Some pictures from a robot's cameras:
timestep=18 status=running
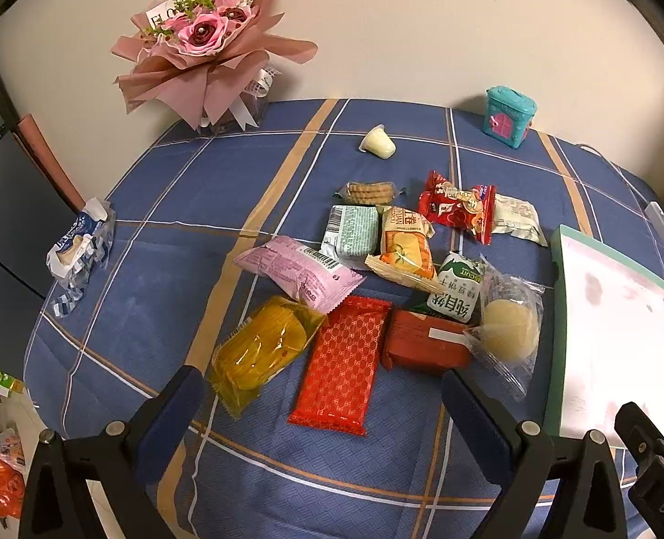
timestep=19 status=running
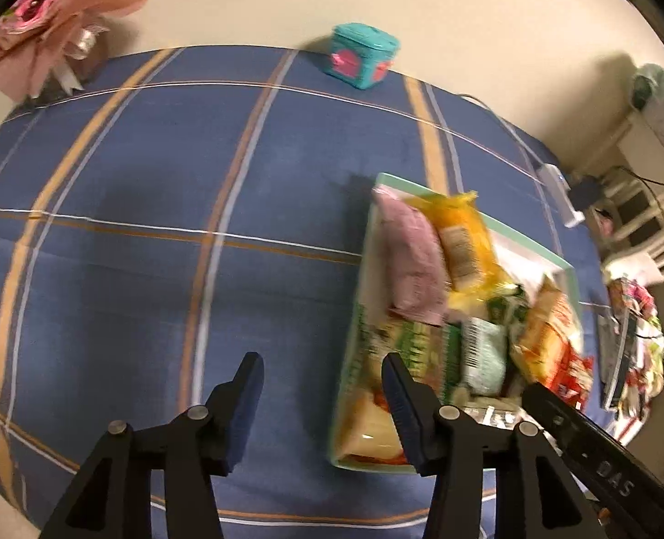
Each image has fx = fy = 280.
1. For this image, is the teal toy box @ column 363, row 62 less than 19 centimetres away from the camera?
No
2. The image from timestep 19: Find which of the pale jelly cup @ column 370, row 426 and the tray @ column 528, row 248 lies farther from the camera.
The tray
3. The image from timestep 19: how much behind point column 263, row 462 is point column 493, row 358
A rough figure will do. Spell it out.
Four centimetres
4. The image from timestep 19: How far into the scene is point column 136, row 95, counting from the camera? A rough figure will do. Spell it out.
Twenty-six centimetres
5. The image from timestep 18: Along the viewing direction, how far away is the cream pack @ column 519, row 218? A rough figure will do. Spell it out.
Twenty-seven centimetres
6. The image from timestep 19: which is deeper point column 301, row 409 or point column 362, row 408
Point column 301, row 409
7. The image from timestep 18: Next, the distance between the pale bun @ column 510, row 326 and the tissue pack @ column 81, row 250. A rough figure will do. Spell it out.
Fifty-one centimetres
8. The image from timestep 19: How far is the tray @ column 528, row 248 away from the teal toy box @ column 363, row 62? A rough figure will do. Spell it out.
Thirty-one centimetres
